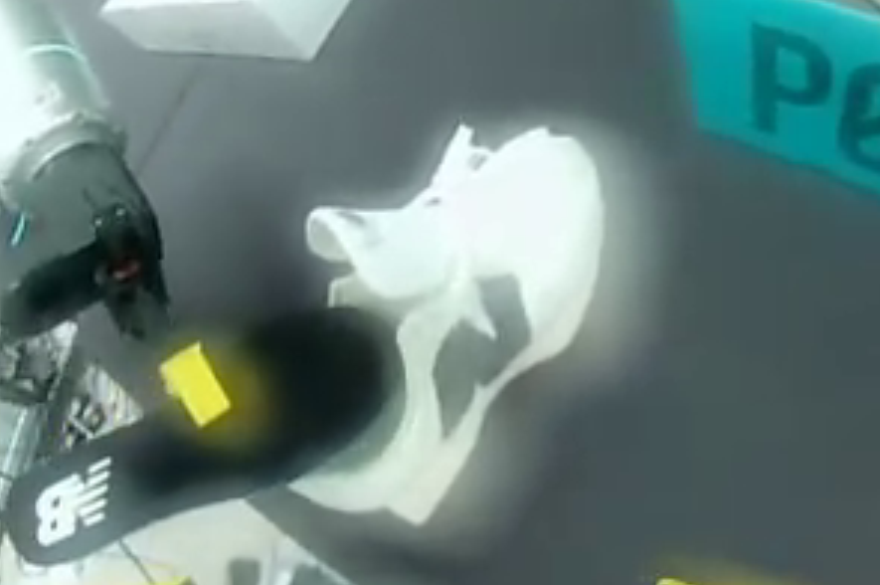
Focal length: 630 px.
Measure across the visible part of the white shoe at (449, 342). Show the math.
Physical span: about 24.6 cm
Edge pixels: (440, 504), (461, 128)
Span in pixels = sqrt((461 - 440)^2 + (504 - 128)^2) = 377 px
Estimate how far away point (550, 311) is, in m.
0.39
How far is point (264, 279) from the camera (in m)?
0.55
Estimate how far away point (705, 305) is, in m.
0.38
